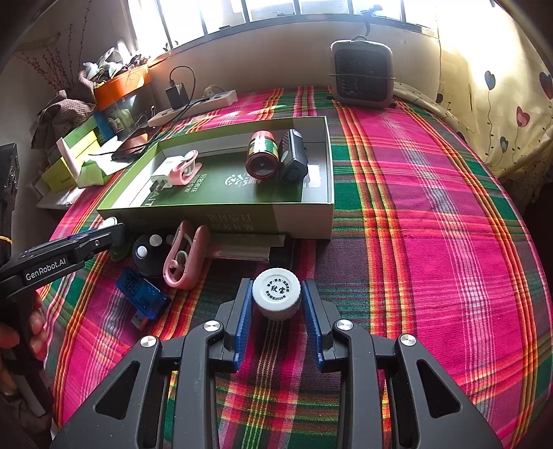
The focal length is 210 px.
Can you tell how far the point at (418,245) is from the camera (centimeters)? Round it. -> 13 cm.
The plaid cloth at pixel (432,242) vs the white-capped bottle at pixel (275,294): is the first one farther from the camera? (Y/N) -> Y.
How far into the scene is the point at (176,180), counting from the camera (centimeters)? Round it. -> 22 cm.
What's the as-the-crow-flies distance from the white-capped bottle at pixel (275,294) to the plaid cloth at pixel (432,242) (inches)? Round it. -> 5 in.
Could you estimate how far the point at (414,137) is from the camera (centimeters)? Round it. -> 23 cm.
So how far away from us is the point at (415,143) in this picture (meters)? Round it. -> 0.22 m.
